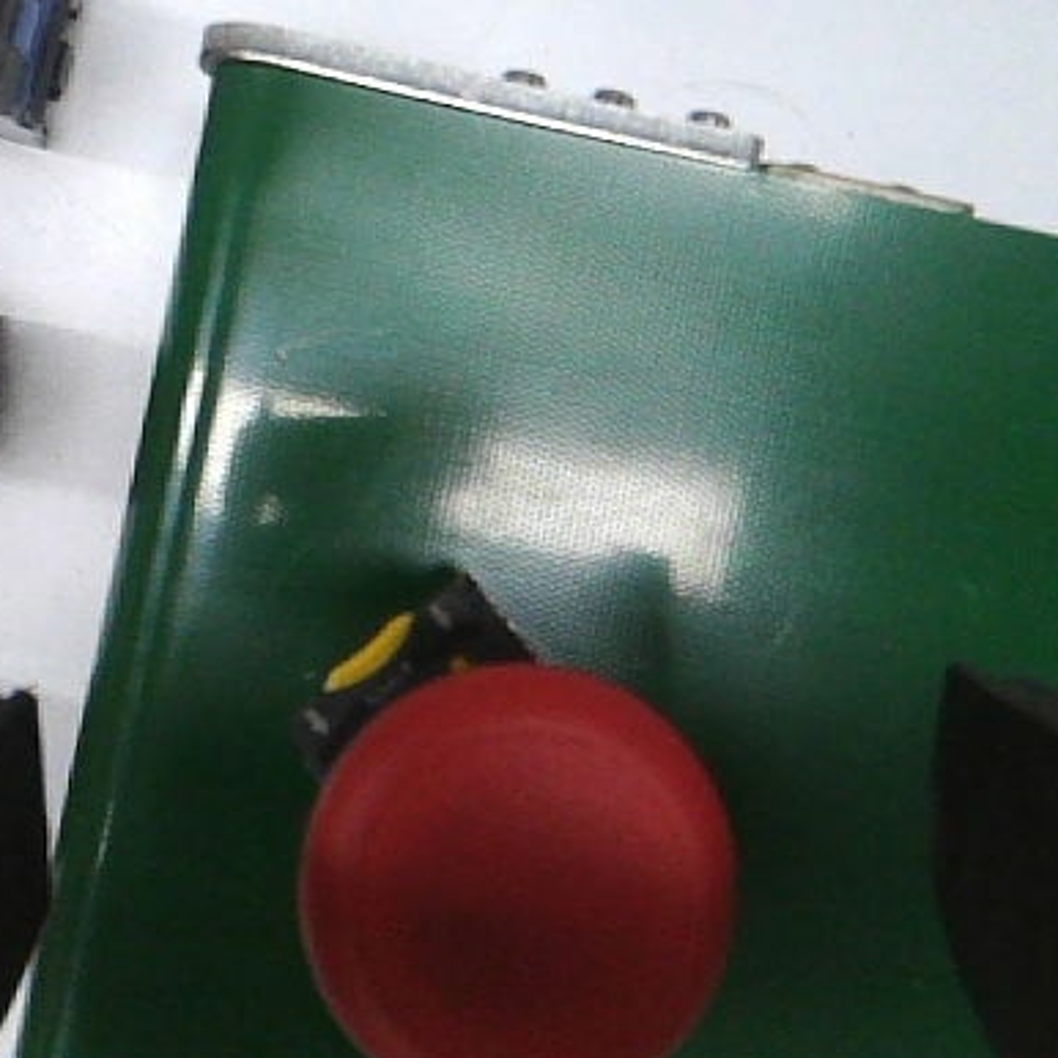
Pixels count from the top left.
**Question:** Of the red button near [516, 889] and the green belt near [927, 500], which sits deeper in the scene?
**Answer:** the green belt

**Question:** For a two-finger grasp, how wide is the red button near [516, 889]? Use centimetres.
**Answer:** 3.9 centimetres

